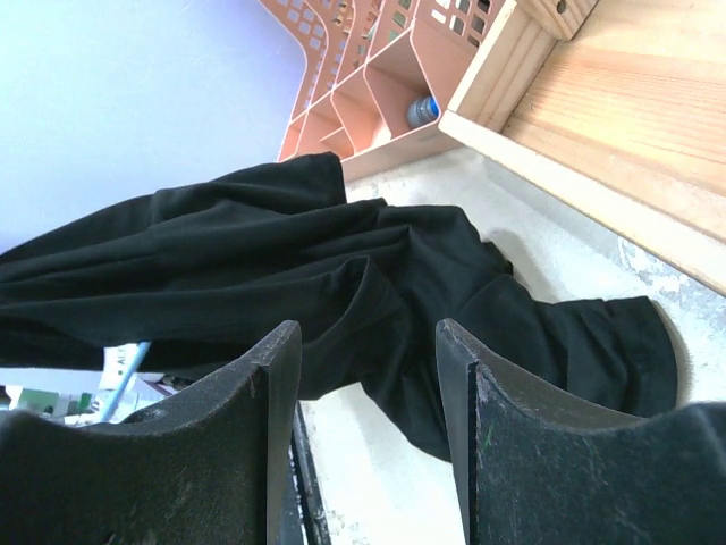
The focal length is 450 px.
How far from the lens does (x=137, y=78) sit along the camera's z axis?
685 mm

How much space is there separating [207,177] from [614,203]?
0.729 m

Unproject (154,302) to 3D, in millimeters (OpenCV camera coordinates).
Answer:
(-103, 12, 212)

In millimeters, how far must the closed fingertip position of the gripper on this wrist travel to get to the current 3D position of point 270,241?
130

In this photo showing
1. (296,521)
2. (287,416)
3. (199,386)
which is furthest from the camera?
(296,521)

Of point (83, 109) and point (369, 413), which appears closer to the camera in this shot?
point (369, 413)

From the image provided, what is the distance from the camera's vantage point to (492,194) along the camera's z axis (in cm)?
35.5

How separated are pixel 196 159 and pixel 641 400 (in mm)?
755

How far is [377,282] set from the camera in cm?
26.9

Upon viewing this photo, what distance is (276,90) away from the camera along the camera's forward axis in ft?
2.452

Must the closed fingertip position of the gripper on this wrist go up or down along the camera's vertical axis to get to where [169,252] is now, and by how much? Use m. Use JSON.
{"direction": "up", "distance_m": 0.030}

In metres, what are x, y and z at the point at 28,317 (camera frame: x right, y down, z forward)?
(-0.155, 0.018, 0.199)

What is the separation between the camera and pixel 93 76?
66.8 cm

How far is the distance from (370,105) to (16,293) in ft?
1.314

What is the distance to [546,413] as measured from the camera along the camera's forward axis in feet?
0.230

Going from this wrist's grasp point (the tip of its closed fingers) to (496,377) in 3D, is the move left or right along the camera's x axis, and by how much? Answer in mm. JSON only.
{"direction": "right", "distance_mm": 27}

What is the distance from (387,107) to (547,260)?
0.790 ft

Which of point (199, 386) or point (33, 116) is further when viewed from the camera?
point (33, 116)

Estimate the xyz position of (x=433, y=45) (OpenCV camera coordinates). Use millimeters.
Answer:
(53, -193, 368)

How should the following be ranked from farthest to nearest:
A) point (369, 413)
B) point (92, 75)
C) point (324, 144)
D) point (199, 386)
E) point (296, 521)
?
1. point (92, 75)
2. point (324, 144)
3. point (296, 521)
4. point (369, 413)
5. point (199, 386)

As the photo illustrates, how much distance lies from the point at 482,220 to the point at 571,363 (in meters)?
0.162

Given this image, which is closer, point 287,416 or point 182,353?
point 287,416

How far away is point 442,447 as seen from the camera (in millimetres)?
284

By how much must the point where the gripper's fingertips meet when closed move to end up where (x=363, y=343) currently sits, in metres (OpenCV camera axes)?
(-0.003, 0.025, 0.132)

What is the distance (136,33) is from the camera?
2.151 feet

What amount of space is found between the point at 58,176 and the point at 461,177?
2.237ft

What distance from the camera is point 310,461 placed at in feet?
1.673
